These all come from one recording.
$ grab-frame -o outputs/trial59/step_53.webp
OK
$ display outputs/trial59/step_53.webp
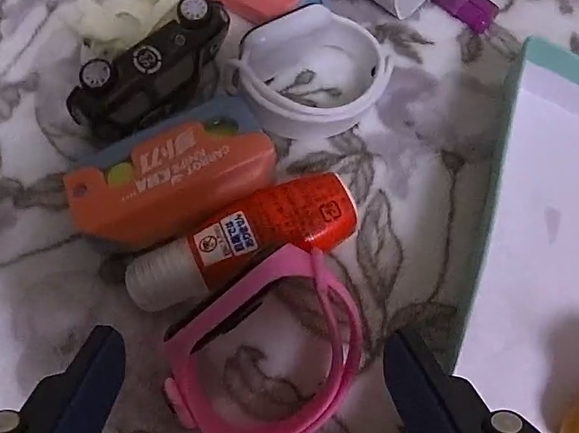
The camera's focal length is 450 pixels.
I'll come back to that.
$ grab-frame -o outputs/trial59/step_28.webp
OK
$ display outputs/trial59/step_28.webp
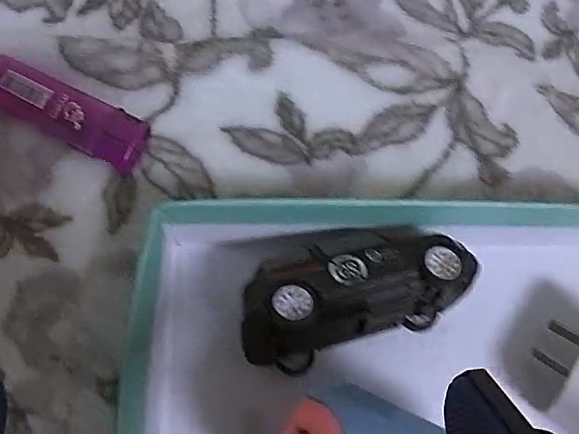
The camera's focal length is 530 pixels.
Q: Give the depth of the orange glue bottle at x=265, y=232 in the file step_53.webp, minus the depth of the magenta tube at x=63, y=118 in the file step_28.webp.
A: -0.055 meters
